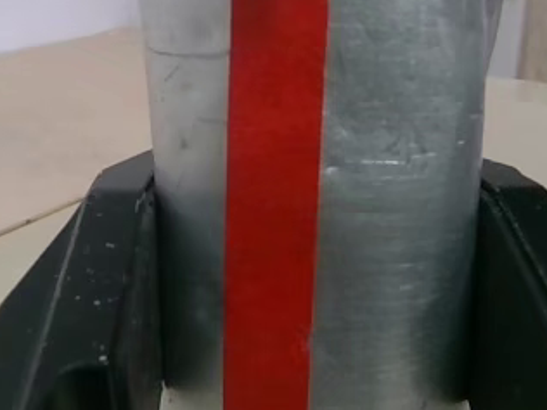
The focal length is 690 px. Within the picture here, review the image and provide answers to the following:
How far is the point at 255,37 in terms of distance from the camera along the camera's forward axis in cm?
6.1

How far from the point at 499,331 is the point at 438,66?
1.16 inches

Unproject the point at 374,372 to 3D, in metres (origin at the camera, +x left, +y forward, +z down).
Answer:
(-0.011, 0.075, 0.018)

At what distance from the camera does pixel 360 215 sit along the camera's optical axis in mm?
68

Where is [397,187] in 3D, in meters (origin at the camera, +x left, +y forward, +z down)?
(-0.012, 0.068, -0.002)

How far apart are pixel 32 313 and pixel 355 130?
1.39 inches

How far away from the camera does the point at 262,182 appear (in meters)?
0.065

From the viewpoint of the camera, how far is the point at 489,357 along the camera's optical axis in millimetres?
78

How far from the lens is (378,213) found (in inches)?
2.68

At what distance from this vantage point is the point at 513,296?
7.2cm

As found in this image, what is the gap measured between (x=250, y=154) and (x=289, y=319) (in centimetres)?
1.8

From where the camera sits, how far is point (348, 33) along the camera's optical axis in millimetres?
61

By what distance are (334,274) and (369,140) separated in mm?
14

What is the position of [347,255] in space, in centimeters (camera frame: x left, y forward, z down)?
(-0.7, 6.9, 0.5)

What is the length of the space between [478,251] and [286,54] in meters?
0.035

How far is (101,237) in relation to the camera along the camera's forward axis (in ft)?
0.235

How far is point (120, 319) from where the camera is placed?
0.208 feet
